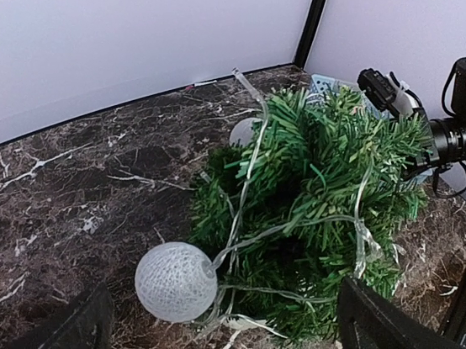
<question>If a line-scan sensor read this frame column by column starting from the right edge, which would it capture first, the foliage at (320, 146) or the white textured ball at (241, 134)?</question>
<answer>the foliage</answer>
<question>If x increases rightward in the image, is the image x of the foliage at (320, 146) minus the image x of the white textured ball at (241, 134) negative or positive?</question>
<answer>positive</answer>
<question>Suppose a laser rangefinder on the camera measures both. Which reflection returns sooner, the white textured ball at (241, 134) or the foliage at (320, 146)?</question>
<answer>the foliage</answer>
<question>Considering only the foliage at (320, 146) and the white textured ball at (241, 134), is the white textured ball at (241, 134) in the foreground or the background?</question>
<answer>the background</answer>
